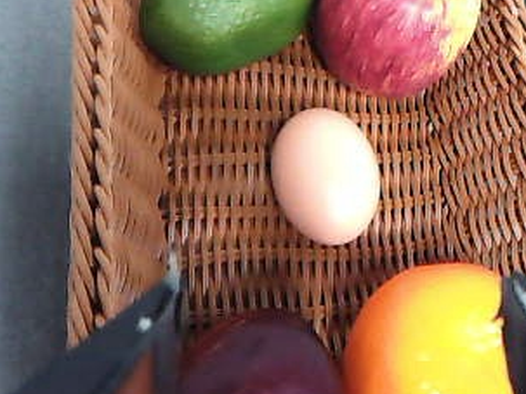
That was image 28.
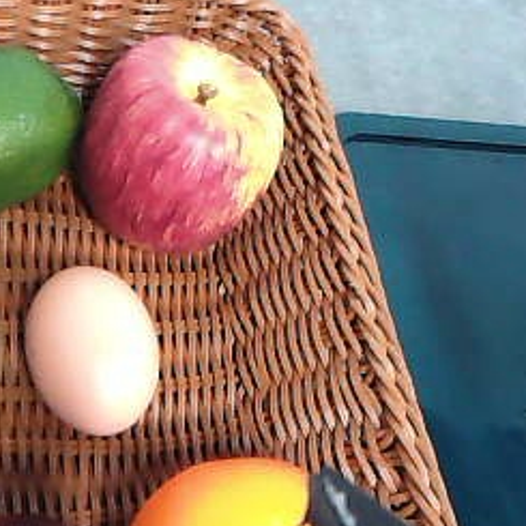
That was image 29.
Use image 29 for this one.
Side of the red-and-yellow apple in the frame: left.
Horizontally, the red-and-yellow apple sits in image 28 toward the right.
